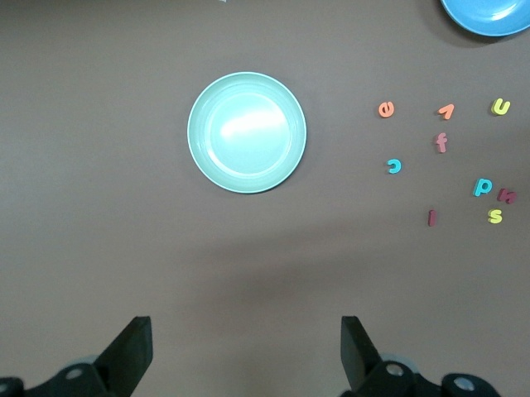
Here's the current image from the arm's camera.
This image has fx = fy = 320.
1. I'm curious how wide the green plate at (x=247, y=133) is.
19.9 cm
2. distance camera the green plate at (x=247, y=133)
54.7 cm
